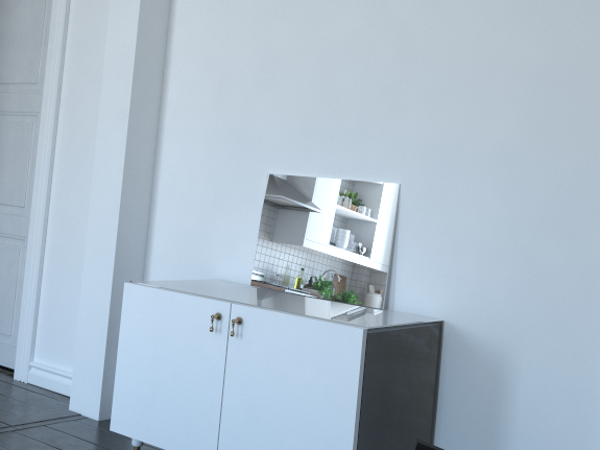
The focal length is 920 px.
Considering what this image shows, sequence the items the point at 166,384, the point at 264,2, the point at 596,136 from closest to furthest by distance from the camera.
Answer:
1. the point at 596,136
2. the point at 166,384
3. the point at 264,2

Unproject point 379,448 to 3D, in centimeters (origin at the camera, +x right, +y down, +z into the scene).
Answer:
(82, 228, 963)

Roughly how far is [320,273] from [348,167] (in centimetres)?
46

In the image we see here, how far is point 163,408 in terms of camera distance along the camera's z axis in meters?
3.68

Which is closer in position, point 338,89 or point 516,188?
point 516,188

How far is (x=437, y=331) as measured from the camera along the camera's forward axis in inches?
404

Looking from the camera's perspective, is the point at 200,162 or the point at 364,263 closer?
the point at 364,263

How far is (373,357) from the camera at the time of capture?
9.72 m

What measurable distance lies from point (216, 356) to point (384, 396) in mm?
6468

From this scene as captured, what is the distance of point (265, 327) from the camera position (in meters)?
3.38

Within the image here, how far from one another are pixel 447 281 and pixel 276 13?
1.47 metres

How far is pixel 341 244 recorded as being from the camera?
383 cm

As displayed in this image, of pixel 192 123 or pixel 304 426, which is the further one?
pixel 192 123

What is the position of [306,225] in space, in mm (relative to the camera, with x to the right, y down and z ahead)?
(27, -2, 3949)

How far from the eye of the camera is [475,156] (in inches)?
138

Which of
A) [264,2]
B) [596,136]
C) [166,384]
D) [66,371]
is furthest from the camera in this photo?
[66,371]

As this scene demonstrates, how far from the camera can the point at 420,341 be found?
33.2 feet

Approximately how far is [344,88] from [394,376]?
6.42 meters

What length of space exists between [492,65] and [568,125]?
390 mm

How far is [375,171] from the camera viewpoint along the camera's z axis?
3.77 metres

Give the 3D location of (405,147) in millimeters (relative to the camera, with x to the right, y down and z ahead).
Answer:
(425, -312, 3685)

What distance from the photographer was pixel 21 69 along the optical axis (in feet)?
17.6

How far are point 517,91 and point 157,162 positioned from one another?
1.93m
